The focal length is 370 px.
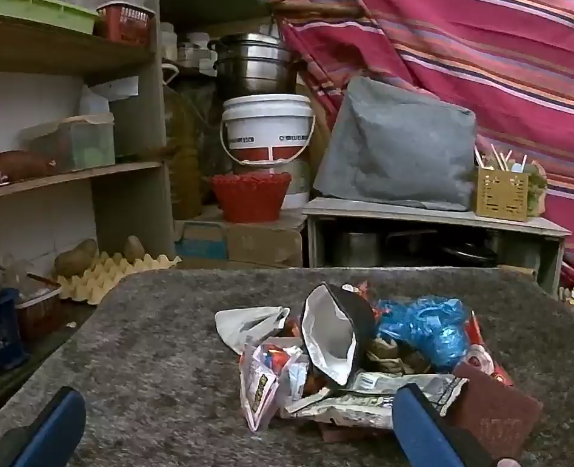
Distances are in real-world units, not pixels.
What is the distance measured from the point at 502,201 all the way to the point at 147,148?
3.074 ft

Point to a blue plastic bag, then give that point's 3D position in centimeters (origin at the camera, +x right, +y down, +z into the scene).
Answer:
[423, 324], at (11.7, 7.2, 29.6)

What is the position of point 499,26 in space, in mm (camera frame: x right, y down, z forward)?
(786, -768, 1047)

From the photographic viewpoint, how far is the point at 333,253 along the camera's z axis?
3.664 feet

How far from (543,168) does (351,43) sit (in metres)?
0.81

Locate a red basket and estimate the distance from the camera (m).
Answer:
(248, 196), 0.971 m

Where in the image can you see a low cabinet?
(430, 225)

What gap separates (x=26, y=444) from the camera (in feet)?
0.20

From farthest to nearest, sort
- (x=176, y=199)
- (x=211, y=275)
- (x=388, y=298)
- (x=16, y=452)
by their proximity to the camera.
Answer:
1. (x=176, y=199)
2. (x=211, y=275)
3. (x=388, y=298)
4. (x=16, y=452)

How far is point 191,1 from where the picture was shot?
105.3 cm

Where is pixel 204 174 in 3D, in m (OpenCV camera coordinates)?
(-0.277, -0.207, 1.257)

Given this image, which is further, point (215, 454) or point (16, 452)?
point (215, 454)

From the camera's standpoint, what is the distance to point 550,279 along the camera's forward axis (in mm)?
864

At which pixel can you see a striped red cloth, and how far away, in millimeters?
(509, 32), 1040 millimeters

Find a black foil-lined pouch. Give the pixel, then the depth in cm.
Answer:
[336, 333], 28.5 cm

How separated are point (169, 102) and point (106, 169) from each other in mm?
380

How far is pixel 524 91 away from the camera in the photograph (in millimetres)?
1092

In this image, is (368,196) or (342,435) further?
(368,196)

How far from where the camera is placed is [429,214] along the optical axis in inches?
36.51

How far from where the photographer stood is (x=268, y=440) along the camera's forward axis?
0.835ft

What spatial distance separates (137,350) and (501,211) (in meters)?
0.93

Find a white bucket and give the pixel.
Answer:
(266,128)

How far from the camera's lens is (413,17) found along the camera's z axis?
1117 millimetres
